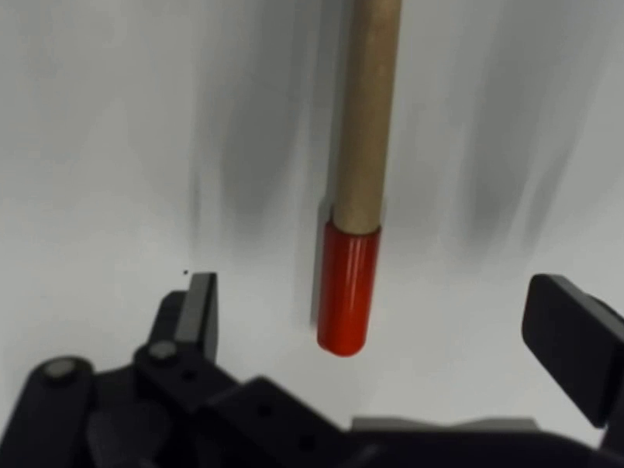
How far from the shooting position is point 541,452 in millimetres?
95

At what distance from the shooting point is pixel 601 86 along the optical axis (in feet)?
0.56

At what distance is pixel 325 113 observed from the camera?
0.17m

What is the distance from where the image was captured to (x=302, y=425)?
8.9 cm

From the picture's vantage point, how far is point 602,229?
0.19 meters

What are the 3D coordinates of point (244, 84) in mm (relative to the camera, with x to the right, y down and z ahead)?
(-20, -43, 162)

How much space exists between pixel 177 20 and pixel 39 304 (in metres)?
0.11

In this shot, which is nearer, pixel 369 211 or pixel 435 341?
pixel 369 211

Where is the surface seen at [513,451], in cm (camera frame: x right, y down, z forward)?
(3.2, 3.5, 9.5)

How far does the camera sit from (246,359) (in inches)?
8.39

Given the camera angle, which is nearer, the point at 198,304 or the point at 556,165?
the point at 198,304

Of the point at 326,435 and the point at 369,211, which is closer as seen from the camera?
the point at 326,435

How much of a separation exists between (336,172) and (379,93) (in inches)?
1.18

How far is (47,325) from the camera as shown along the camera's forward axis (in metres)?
0.20

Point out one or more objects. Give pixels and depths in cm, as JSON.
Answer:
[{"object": "marker", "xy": [369, 103], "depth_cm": 15.6}]

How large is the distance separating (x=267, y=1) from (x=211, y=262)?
85 millimetres

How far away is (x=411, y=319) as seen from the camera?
0.680 ft

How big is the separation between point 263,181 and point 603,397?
0.11 m
